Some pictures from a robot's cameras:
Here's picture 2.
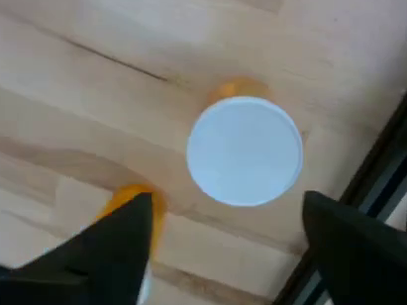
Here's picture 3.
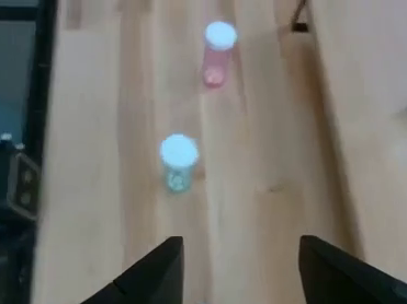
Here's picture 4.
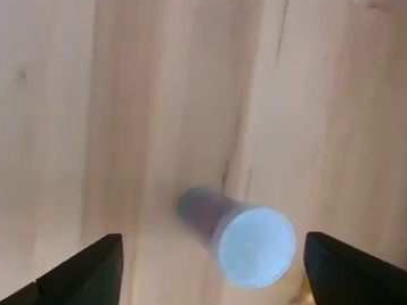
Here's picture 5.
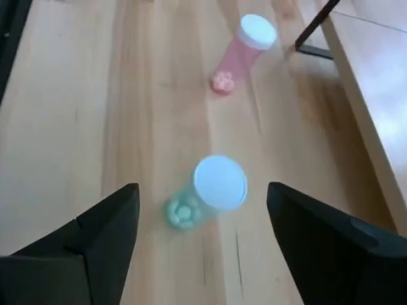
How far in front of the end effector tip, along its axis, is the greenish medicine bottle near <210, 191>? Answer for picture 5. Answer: 0.4 inches more.
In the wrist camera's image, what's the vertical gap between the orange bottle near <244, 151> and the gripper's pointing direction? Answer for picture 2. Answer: Estimate: 0.5 inches up.
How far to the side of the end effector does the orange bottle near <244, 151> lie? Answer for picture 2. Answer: 0.2 inches to the right, approximately.
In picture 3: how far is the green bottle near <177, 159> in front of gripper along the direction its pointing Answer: Approximately 6.1 inches.
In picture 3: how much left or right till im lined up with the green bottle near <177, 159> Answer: It comes to 1.5 inches to the left.
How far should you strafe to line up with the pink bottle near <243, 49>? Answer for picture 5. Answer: Probably 1.1 inches to the right.
